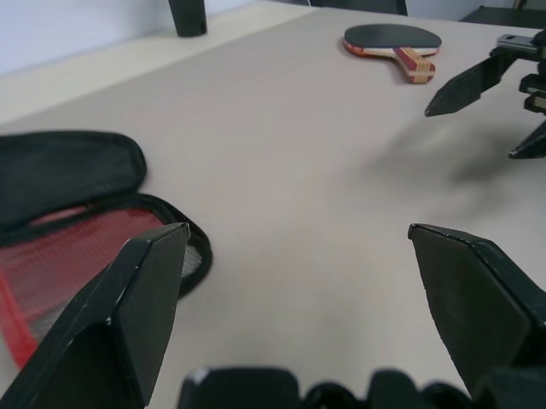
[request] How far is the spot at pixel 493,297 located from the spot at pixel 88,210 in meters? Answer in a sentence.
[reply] It's about 0.264 metres.
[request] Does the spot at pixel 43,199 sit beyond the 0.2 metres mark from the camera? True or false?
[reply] true
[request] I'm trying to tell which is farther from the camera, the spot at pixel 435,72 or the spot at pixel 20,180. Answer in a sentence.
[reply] The spot at pixel 435,72 is deeper.
